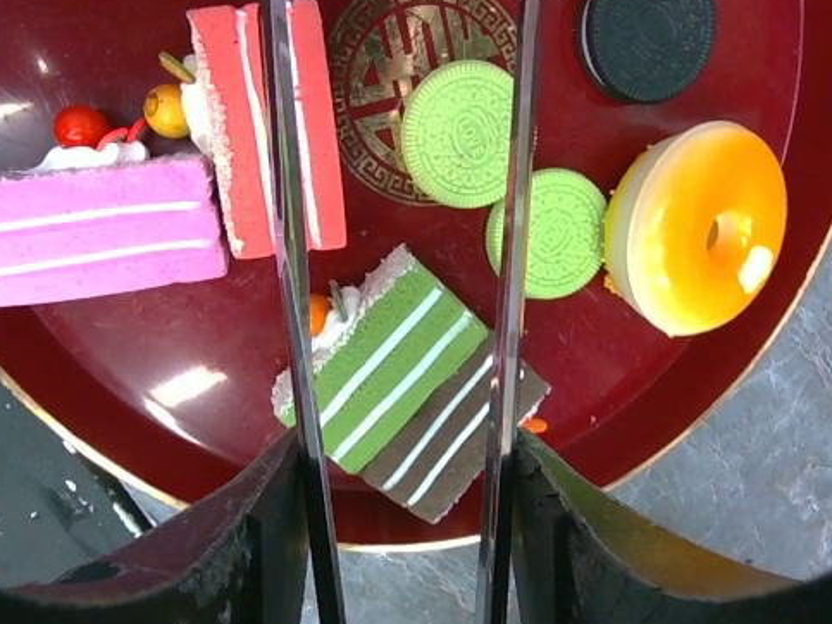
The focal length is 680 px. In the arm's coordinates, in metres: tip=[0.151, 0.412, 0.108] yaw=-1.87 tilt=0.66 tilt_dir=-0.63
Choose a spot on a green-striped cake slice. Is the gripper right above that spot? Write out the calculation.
Green-striped cake slice: at (414, 335)
Spot straight below the gripper: (358, 369)
Gap right in the image ≈ 0.018 m
Gap up in the image ≈ 0.010 m
Image right, in the arm's axes = (cos(yaw), sin(yaw)) = (cos(-1.87), sin(-1.87)) = (-0.295, -0.956)
Image up, in the arm's axes = (-sin(yaw), cos(yaw)) = (0.956, -0.295)
Move = gap right × image right + gap up × image up = 0.018 × (-0.295, -0.956) + 0.010 × (0.956, -0.295) = (0.004, -0.020) m
New position = tip + move = (0.151, 0.412) + (0.004, -0.020) = (0.155, 0.392) m
Length of the move = √(0.004² + (-0.020)²) = 0.02040 m
Lined up (within 0.02 m)? 0.02040 ≥ 0.02, so no
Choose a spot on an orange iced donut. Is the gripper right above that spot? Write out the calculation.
Orange iced donut: at (698, 212)
Spot straight below the gripper: (358, 369)
Gap right in the image ≈ 0.108 m
Gap up in the image ≈ 0.046 m
Image right, in the arm's axes = (cos(yaw), sin(yaw)) = (cos(-1.87), sin(-1.87)) = (-0.295, -0.956)
Image up, in the arm's axes = (-sin(yaw), cos(yaw)) = (0.956, -0.295)
Move = gap right × image right + gap up × image up = 0.108 × (-0.295, -0.956) + 0.046 × (0.956, -0.295) = (0.012, -0.117) m
New position = tip + move = (0.151, 0.412) + (0.012, -0.117) = (0.163, 0.295) m
Length of the move = √(0.012² + (-0.117)²) = 0.118 m
Lined up (within 0.02 m)? 0.118 ≥ 0.02, so no
